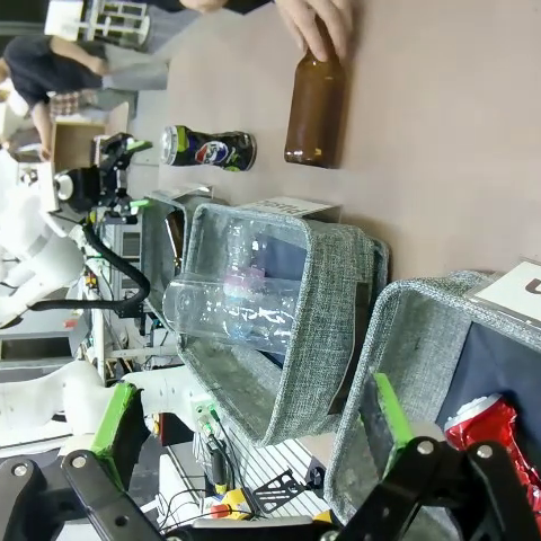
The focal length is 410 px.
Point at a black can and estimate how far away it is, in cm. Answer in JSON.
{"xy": [231, 151], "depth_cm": 56.9}
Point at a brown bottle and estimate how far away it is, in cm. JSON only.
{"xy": [316, 109], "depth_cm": 40.1}
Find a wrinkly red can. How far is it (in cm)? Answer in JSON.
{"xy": [486, 417], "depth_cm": 23.9}
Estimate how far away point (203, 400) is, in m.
0.974
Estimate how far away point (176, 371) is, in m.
0.992
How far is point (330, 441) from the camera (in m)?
0.454
